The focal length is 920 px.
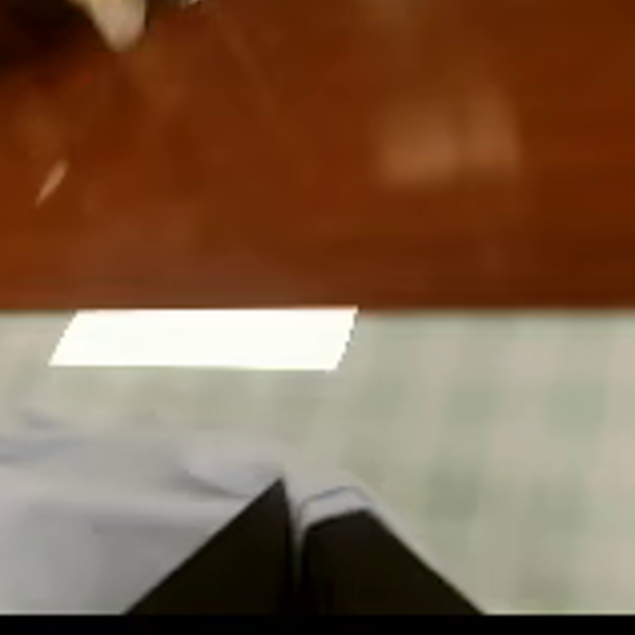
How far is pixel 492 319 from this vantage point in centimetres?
76.4

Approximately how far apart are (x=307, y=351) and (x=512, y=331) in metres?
0.18

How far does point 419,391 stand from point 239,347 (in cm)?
18.7

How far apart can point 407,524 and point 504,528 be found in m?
0.07

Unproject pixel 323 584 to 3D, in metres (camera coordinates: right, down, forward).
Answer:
(0.001, 0.049, 0.169)

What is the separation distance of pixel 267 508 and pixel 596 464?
0.53 metres

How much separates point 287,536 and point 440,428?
0.56 m

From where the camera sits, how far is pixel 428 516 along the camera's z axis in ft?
2.24

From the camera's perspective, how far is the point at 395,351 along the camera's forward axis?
77.9 centimetres

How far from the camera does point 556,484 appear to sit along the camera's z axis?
0.66 m

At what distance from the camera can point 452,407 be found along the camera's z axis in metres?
0.73

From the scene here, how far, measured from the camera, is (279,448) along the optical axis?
2.508 feet

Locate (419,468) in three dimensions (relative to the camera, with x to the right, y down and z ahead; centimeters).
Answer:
(7.8, 11.5, 70.6)

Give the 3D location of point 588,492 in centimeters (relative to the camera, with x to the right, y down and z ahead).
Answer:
(18.9, 12.2, 64.8)

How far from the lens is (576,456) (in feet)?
2.19

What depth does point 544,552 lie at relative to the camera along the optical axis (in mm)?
636

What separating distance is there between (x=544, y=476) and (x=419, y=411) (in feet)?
0.37

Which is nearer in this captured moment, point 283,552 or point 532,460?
point 283,552

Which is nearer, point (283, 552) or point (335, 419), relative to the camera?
point (283, 552)

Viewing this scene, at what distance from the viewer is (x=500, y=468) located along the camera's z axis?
2.237 feet
